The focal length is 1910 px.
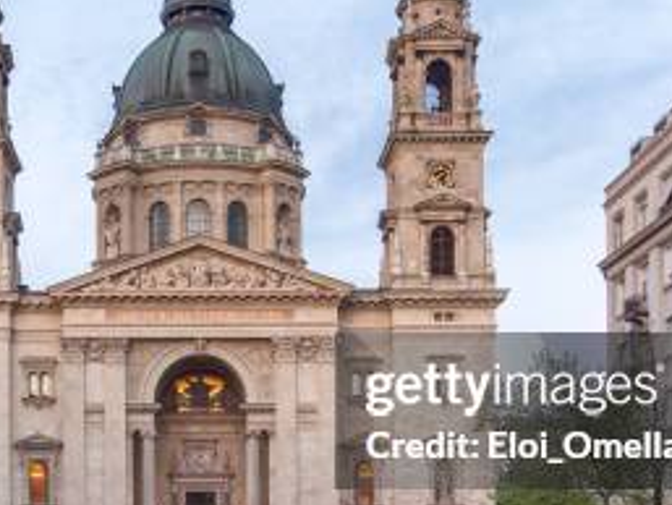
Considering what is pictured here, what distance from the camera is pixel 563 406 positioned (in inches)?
2826

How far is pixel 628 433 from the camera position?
6313 cm

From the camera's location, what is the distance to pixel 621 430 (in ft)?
209

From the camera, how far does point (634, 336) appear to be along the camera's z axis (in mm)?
69102

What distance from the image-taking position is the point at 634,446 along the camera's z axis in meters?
62.5
